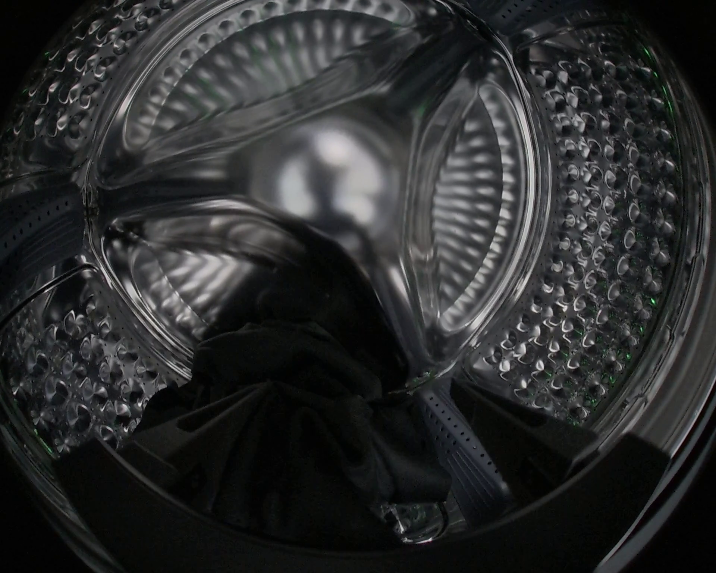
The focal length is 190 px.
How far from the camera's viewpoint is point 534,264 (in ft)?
0.65

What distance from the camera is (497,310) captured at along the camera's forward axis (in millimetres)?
230

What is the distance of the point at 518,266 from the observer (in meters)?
0.21

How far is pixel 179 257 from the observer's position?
0.12 m

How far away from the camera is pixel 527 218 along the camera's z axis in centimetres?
19.6

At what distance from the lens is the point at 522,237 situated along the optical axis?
206 millimetres

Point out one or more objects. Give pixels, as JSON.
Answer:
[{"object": "steel drum", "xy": [597, 223]}]
